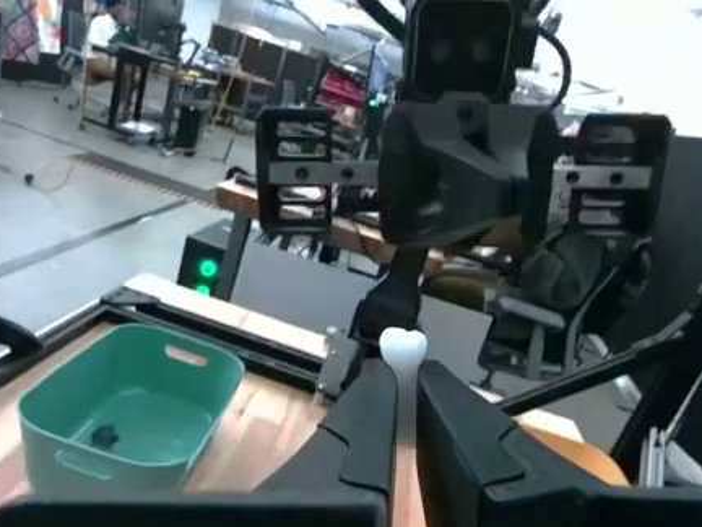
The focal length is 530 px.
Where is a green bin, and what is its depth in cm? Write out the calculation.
Position in the image: (122, 412)
Edges: (20, 414), (226, 406)
Span in the image = sqrt((226 - 20)**2 + (414 - 406)**2) = 206 px
True span ~ 20.1 cm
Depth = focal length * true span / span in the image = 530 * 20.1 / 206 = 51.7 cm
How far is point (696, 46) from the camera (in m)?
4.08
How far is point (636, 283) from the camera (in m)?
2.19
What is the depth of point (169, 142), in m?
5.91
